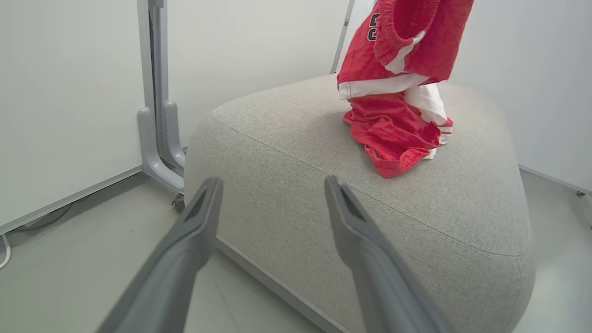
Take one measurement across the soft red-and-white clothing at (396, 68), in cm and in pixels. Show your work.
Physical span: about 13.3 cm
Opposite edges: (344, 59), (447, 77)
Span in the image = sqrt((447 - 344)^2 + (77 - 59)^2) = 105 px
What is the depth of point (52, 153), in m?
0.54
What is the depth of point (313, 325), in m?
0.53
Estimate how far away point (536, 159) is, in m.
1.17
